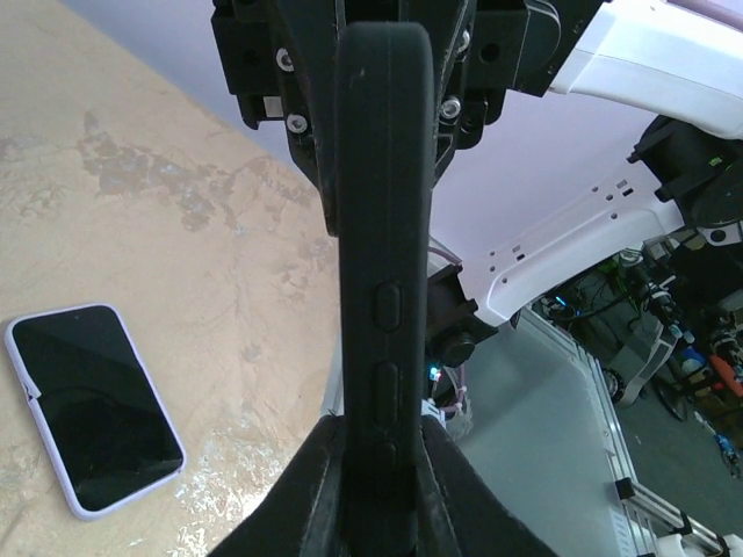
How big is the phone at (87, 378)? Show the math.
Actual size ≈ 15.0 cm
Opposite edges: (60, 310), (134, 498)
Size in the image = sqrt((134 - 60)^2 + (498 - 310)^2) = 202 px
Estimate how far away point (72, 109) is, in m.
0.473
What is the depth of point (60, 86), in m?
0.482
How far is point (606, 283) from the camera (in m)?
3.461
